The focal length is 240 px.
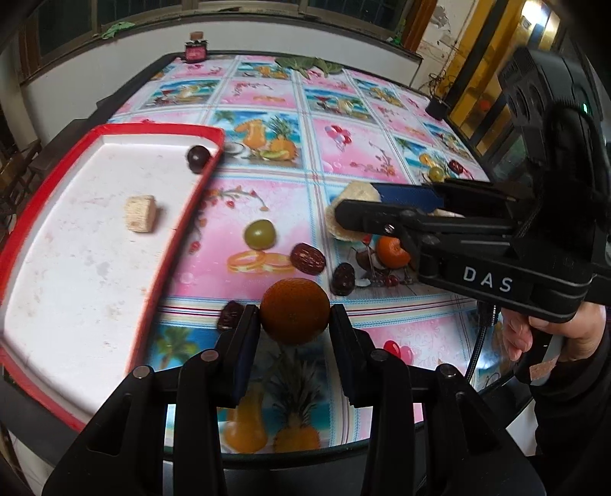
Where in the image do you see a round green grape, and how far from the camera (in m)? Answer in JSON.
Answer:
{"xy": [260, 234], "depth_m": 0.181}

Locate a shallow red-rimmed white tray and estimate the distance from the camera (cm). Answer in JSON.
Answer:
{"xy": [115, 244], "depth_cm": 16.1}

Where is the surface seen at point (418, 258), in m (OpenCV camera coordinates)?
(0.047, 0.003, 0.080)

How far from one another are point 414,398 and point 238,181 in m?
0.23

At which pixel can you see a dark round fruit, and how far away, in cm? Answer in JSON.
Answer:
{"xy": [198, 157], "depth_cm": 20.5}

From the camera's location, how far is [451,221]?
0.276ft

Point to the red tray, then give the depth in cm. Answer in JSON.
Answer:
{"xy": [160, 229], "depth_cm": 17.9}

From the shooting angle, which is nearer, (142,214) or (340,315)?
(340,315)

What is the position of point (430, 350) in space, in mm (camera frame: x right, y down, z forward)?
(123, 91, 172)

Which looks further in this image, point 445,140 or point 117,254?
point 445,140

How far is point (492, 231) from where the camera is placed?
2.93 inches

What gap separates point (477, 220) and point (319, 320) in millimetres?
88

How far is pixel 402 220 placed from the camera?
0.329 feet

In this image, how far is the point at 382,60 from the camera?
1.00 metres

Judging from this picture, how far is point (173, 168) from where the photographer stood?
0.713 feet

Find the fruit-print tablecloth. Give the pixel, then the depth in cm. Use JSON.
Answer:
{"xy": [344, 126], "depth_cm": 32.7}

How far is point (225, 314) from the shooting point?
0.15m

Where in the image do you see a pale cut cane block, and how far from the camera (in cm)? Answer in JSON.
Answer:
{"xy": [140, 214], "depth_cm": 15.3}

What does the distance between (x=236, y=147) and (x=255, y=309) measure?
0.708ft

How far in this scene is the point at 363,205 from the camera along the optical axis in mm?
125

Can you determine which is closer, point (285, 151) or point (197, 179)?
point (197, 179)

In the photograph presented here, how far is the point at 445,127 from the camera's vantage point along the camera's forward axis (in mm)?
483

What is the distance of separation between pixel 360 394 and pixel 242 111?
36.0cm
